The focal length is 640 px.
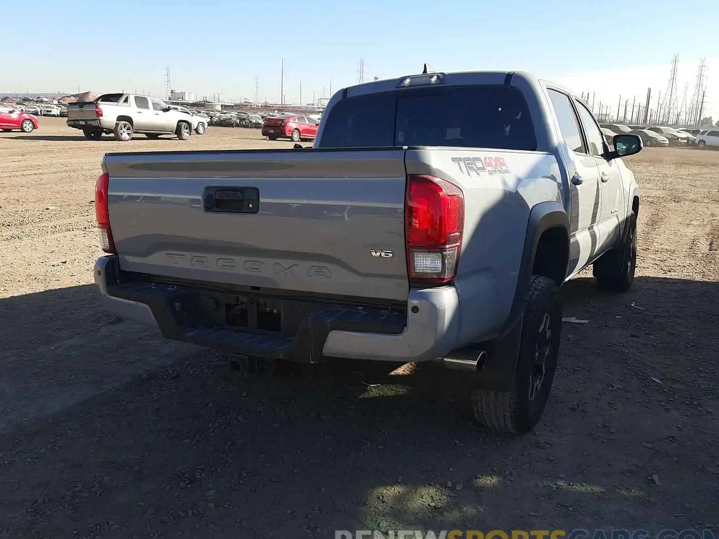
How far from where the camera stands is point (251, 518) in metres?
2.87

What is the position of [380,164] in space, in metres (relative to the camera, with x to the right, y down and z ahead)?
(0.09, -0.45, 2.75)

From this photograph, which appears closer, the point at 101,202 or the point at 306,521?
the point at 306,521

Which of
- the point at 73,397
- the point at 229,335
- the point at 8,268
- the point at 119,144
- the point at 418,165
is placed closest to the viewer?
the point at 418,165

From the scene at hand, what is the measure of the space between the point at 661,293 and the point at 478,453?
13.8 ft

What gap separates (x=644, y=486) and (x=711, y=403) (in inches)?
49.9

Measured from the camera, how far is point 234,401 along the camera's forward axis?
4.06 metres

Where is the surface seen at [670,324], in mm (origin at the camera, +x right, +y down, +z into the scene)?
(2712, 484, 5661)

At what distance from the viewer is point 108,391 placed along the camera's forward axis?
4.17 metres

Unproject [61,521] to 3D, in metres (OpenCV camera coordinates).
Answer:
(-1.33, 1.12, 2.83)

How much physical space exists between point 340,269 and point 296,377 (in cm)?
171

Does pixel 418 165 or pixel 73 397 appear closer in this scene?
pixel 418 165

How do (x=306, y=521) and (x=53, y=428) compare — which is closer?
(x=306, y=521)

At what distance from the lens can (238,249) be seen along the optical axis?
10.5ft

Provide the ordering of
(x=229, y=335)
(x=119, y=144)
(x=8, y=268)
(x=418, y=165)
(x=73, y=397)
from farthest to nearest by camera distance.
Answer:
1. (x=119, y=144)
2. (x=8, y=268)
3. (x=73, y=397)
4. (x=229, y=335)
5. (x=418, y=165)

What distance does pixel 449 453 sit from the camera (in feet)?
11.3

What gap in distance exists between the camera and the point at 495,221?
308 cm

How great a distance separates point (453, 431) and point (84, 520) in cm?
198

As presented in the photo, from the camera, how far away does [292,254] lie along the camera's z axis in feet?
10.0

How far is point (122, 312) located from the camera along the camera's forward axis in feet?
11.8

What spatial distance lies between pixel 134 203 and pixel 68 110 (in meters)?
23.9

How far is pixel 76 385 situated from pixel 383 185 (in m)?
2.73

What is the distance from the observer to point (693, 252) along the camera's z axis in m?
8.86
